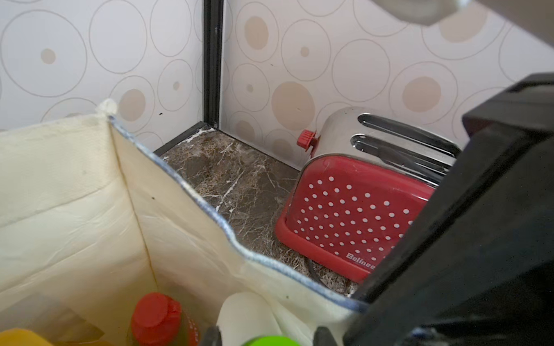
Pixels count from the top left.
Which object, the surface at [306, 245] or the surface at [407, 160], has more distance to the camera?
surface at [306, 245]

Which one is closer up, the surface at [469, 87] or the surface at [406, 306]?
surface at [406, 306]

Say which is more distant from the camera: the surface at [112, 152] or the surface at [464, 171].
surface at [112, 152]

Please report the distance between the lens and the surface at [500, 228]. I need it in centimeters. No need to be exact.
7

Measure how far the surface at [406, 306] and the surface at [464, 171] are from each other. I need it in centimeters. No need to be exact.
4

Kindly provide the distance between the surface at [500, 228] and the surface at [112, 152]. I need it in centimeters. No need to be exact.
17

